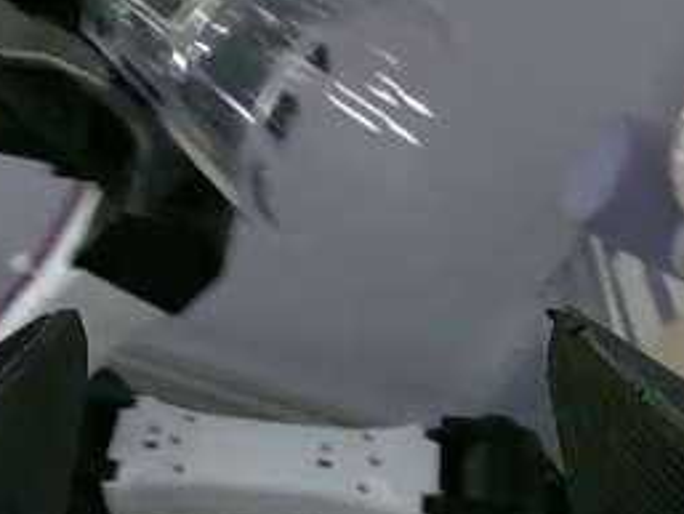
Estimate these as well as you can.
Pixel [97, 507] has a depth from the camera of 57.8 cm.
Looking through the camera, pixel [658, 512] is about 10.1 cm away.
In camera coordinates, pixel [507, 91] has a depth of 80.2 cm.
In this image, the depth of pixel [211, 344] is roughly 97.5 cm.
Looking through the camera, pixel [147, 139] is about 27.1 cm away.
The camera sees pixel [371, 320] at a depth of 95.5 cm.
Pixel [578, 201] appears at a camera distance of 52.6 cm.
